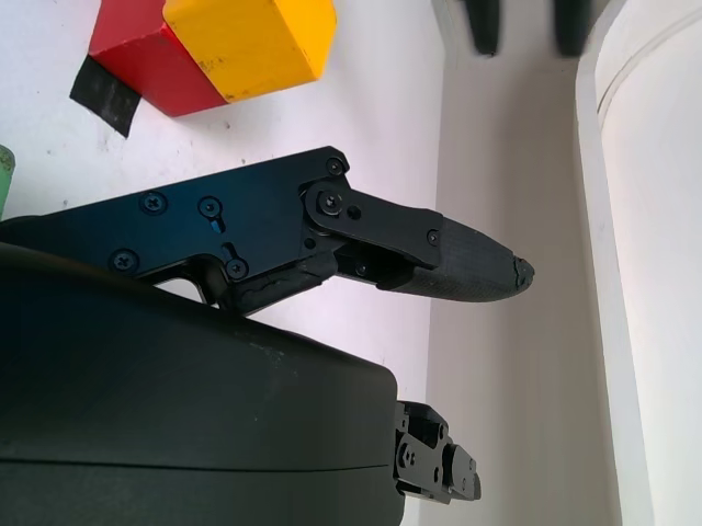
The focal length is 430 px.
Guess how far the spot at (138, 124) is from the lens.
=> 21.9 centimetres.
From the camera's point of view, is the spot at (546, 109) more than 100 centimetres away? Return a boolean.
=> False
how far away is the spot at (205, 65) from the camera in this shot
=> 19.2 centimetres.
